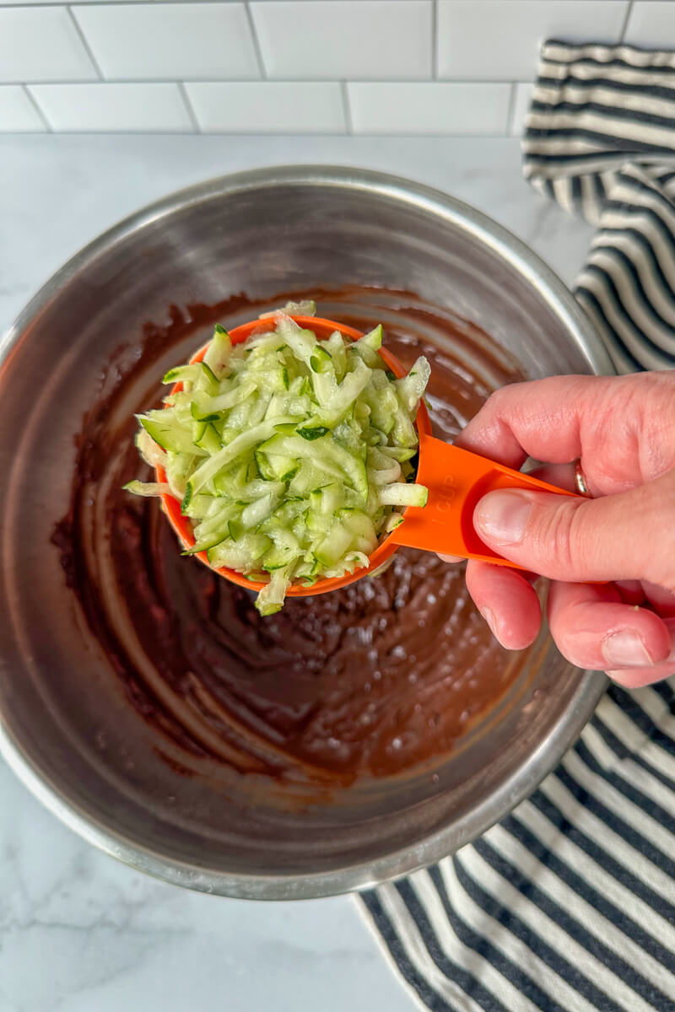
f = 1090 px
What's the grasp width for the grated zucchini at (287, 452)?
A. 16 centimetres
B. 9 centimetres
B
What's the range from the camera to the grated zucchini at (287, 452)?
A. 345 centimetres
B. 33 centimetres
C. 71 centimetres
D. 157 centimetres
B
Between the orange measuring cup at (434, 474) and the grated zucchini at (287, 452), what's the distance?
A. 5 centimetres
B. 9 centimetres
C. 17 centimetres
A
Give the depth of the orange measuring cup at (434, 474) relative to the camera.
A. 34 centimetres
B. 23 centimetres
A
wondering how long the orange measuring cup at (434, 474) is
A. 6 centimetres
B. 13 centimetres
B
